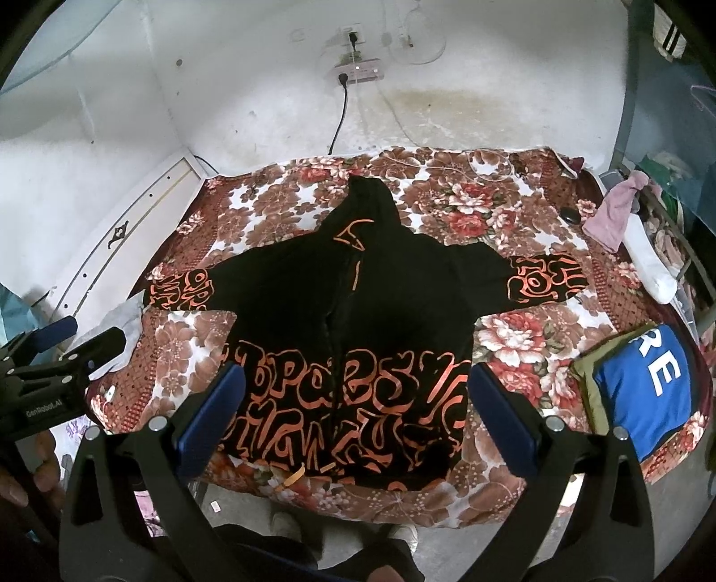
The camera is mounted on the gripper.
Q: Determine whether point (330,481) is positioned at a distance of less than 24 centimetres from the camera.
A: Nope
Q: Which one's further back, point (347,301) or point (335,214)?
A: Point (335,214) is more distant.
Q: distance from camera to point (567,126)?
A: Around 77.4 centimetres.
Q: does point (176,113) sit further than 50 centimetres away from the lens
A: Yep
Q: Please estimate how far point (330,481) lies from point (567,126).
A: Estimated: 148.3 centimetres.
